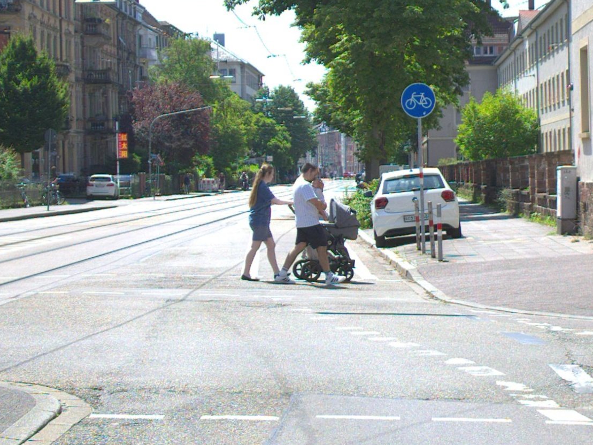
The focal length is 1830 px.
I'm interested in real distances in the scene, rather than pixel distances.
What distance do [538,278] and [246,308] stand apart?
546cm

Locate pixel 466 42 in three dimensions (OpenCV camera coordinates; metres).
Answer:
(5.46, -5.77, 58.95)

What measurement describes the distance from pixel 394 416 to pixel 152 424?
4.90 feet

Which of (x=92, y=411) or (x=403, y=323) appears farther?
(x=403, y=323)

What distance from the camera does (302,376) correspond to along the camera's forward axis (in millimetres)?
13341

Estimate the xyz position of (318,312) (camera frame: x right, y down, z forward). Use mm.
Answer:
(239, 967, 19925)

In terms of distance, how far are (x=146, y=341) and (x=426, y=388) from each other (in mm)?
4020

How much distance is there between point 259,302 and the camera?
2118cm

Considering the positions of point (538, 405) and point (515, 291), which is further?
point (515, 291)

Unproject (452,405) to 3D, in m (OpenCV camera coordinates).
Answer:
(1.03, 1.20, 12.06)

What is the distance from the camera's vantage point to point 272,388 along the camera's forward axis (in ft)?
41.2

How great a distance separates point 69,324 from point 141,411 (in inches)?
255

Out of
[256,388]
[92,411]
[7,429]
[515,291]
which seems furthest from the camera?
[515,291]

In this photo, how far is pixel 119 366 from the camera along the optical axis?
46.2 feet

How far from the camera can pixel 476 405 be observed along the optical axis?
39.6 feet

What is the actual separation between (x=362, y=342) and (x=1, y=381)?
4.18 metres

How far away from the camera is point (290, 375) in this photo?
13435 millimetres

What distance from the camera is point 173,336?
16.9 metres

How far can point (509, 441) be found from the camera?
1033cm

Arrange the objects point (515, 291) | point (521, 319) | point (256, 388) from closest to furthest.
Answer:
point (256, 388), point (521, 319), point (515, 291)

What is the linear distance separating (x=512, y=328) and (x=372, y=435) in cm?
726

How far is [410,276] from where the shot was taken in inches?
1075

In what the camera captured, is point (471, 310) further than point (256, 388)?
Yes
